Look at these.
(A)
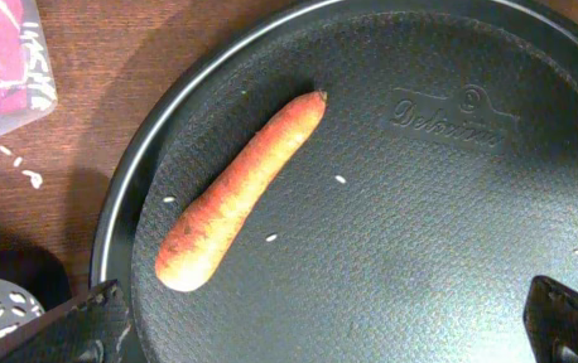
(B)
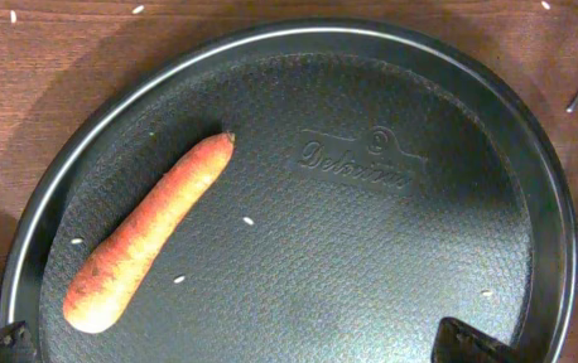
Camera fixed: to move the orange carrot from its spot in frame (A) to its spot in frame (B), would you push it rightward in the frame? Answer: No.
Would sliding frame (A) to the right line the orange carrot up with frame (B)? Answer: No.
